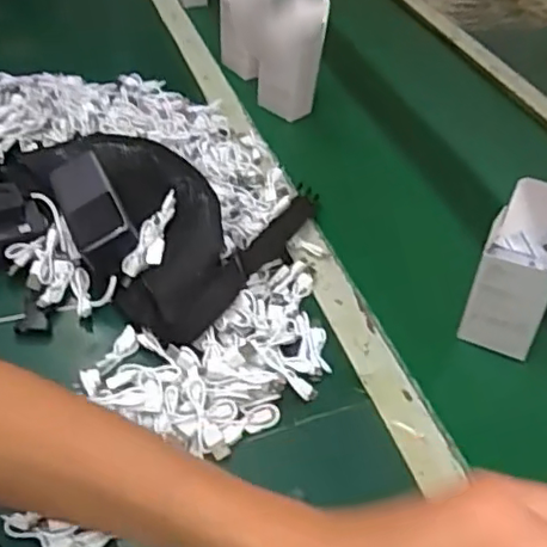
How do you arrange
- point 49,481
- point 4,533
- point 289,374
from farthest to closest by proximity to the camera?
point 289,374 → point 4,533 → point 49,481

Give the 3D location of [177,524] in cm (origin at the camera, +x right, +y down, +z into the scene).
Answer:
(-4.4, 11.5, 31.9)

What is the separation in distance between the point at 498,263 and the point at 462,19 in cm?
73.4

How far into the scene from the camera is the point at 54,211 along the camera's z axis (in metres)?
0.663

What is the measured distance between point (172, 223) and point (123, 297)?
0.265 ft

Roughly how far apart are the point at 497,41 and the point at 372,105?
1.201 feet

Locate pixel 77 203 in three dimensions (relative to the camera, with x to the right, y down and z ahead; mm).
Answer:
(-182, -65, 640)

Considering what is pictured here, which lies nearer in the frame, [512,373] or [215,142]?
[512,373]

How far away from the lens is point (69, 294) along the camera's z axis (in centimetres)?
63.0

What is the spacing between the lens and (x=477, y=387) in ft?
2.136

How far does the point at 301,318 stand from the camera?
61.0cm

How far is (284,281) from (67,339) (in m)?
0.203

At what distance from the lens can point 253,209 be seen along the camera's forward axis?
719mm

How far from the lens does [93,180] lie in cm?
64.8

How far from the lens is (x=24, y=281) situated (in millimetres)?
632

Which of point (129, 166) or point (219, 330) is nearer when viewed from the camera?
point (219, 330)

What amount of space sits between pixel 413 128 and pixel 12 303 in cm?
53.4

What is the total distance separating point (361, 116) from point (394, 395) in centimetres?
44.0

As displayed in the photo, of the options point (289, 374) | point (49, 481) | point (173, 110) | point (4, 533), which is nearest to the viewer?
point (49, 481)

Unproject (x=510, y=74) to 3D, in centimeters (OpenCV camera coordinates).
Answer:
(35.1, -29.5, 102.8)

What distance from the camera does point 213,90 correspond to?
982 mm

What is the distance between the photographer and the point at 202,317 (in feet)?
1.909

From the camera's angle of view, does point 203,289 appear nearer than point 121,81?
Yes
